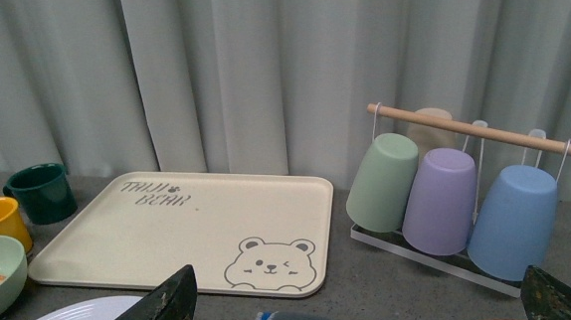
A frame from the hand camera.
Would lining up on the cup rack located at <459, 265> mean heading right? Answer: Yes.
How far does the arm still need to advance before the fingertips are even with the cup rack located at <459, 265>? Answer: 0.298 meters.
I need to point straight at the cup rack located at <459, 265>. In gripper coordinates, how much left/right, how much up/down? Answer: 0.164 meters right and 0.259 meters down.
